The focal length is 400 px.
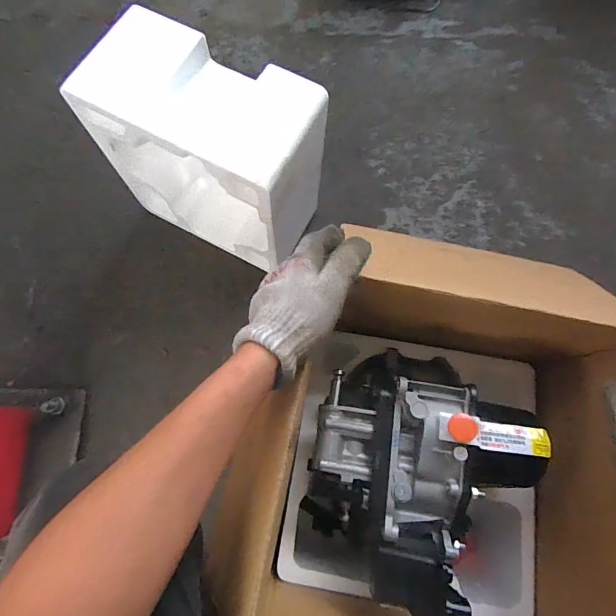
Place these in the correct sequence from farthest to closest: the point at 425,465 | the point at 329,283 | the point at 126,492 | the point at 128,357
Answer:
the point at 128,357 → the point at 425,465 → the point at 329,283 → the point at 126,492

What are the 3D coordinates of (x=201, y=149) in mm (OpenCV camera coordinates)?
(-117, -174, 435)

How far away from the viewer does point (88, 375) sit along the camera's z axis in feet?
2.151

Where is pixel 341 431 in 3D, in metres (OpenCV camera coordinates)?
(0.033, 0.123, 0.404)

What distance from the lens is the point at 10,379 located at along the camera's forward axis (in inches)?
24.75

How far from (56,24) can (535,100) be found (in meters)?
0.970

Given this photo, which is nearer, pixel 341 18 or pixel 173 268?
pixel 173 268

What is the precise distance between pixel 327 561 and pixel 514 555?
0.225m

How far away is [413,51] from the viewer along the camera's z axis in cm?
82.6

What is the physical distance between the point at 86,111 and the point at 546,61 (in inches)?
32.75

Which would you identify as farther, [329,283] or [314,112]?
[314,112]

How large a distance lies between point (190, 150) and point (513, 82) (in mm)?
694

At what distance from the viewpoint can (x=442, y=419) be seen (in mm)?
379

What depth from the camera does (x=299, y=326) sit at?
31.2cm

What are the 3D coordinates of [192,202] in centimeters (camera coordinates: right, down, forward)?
(-18.3, -16.6, 62.9)

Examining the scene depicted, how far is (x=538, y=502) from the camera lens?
45.9 cm

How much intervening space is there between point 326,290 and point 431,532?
0.845 feet

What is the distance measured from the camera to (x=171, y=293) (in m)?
0.696

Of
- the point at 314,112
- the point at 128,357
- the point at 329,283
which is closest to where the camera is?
the point at 329,283

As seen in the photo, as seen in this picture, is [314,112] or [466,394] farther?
[314,112]

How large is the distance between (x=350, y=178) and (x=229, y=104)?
0.332 m

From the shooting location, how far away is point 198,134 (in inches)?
17.33

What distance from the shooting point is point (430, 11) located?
854mm
